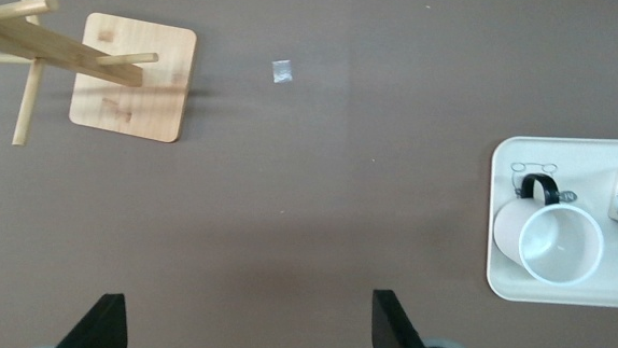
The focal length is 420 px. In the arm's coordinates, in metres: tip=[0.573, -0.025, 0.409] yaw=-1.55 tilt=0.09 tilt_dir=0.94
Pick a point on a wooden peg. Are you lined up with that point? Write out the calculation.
Wooden peg: pixel (43, 4)
Going straight down, the gripper lands at: (293, 178)
Gap right in the picture ≈ -0.138 m
Gap up in the picture ≈ 0.147 m
Picture right, in the arm's axes = (cos(yaw), sin(yaw)) = (cos(-1.55), sin(-1.55)) = (0.021, -1.000)
Picture up, in the arm's axes = (-sin(yaw), cos(yaw)) = (1.000, 0.021)
Move = gap right × picture right + gap up × picture up = -0.138 × (0.021, -1.000) + 0.147 × (1.000, 0.021) = (0.144, 0.141) m
New position = tip + move = (0.573, -0.025) + (0.144, 0.141) = (0.717, 0.116) m
Distance to move = √(0.144² + 0.141²) = 0.202 m
Lined up (within 0.02 m)? 0.202 ≥ 0.02, so no
